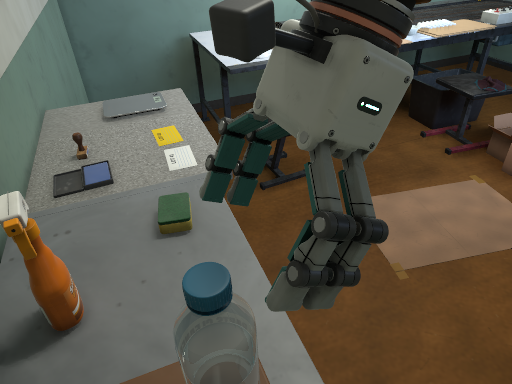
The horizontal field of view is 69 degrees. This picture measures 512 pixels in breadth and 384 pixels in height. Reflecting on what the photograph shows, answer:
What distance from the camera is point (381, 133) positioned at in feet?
0.752

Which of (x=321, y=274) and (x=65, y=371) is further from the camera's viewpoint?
(x=65, y=371)

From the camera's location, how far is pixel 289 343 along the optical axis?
541 millimetres

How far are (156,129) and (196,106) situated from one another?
238.7cm

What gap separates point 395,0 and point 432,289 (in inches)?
70.10

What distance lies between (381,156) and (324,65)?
8.772ft

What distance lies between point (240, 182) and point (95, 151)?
92.6cm

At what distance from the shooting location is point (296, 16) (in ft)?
11.200

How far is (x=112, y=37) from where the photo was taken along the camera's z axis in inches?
117.15

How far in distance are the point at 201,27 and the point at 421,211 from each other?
2.298m

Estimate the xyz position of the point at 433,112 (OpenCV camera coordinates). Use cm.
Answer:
(140.3, -62.9, 296.3)

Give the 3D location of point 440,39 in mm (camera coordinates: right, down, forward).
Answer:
(1401, -1158, 2846)

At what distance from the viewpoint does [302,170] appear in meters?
2.556

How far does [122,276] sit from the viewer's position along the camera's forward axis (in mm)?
664

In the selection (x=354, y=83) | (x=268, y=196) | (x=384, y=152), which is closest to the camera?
(x=354, y=83)

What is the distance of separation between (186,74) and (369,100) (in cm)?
334.9

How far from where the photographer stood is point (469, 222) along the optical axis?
2.087 metres

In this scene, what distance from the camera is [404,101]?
3547 mm

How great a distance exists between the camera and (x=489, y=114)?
3.227 metres

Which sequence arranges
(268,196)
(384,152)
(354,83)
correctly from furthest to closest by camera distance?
(384,152) → (268,196) → (354,83)

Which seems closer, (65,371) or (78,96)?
(65,371)

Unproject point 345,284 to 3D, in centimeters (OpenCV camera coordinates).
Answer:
(5.4, 5.6, 22.8)

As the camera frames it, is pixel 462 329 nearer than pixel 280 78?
No
